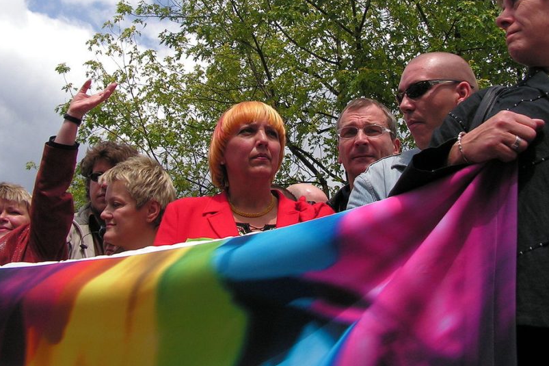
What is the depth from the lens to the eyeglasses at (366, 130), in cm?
372.1
